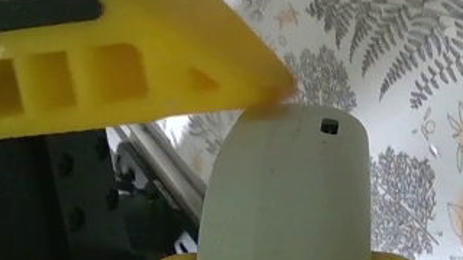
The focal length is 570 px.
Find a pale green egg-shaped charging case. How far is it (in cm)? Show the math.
Pixel: (284, 249)
Edges: (198, 244), (371, 244)
Apparent span = 371 - 198 = 173 px
Real span ≈ 2.6 cm
Distance from the camera = focal length × real span / apparent span = 570 × 2.6 / 173 = 8.6 cm
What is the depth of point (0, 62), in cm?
10.3
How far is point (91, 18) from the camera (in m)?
0.099
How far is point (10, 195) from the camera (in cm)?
14.2
